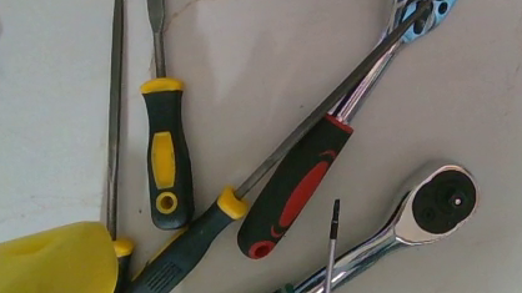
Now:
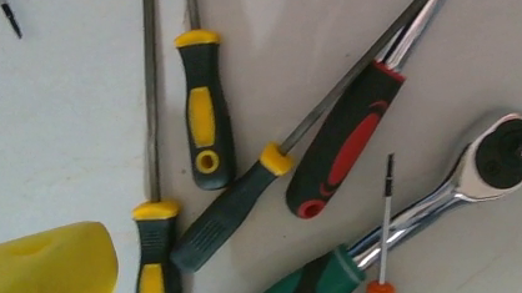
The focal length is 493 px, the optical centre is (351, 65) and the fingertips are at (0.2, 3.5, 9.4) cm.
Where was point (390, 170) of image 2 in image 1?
[336, 214]
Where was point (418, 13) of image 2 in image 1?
[368, 72]
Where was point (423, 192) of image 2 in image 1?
[366, 235]
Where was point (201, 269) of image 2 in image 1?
out of view
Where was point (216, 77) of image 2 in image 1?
[178, 123]
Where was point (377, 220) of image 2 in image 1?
[323, 260]
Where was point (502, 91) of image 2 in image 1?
[440, 143]
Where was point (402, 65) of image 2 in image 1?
[351, 118]
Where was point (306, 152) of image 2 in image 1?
[259, 196]
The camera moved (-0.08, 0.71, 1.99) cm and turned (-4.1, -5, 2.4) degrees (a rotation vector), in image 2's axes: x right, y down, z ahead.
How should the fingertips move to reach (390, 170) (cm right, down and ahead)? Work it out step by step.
In image 1: (336, 214)
Lens distortion: small
With the camera's turn undone = (336, 214) rotated by (4.1, 5, -2.4) degrees = (384, 176)
Shift in x = 384 - 390 = -6 px, too small to triangulate
Depth ≈ 18.5 cm
Right of the camera = (x - centre x) * depth / focal length = (390 - 351) * 18.5 / 493 = 1.5 cm
Down from the camera = (y - centre y) * depth / focal length = (170 - 65) * 18.5 / 493 = 3.9 cm
From the fingertips = (right, down, depth) - fingertips = (1.5, 3.9, 18.5) - (0.2, 3.5, 9.4) = (1.3, 0.4, 9.1) cm
Would the fingertips close on that exact spot? no
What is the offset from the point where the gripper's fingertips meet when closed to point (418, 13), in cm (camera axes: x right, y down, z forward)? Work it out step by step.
In image 1: (368, 72)
Lens distortion: small
With the camera's turn undone = (368, 72) rotated by (4.1, 5, -2.4) degrees = (411, 35)
Shift in y = 35 - 13 = 22 px
Pixels from centre = 35 - 65 = -30 px
Depth = (focal length * move down - pixels from centre * move ahead) / shift = (493 * 0.71 - (-30) * 1.99) / 22 = (350.03 - (-59.7)) / 22 = 409.73 / 22 = 18.6 cm
Right of the camera = (x - centre x) * depth / focal length = (418 - 351) * 18.6 / 493 = 2.5 cm
Down from the camera = (y - centre y) * depth / focal length = (13 - 65) * 18.6 / 493 = -2.0 cm
From the fingertips = (right, down, depth) - fingertips = (2.5, -2.0, 18.6) - (0.2, 3.5, 9.4) = (2.3, -5.5, 9.2) cm
Would the fingertips close on that exact spot? no
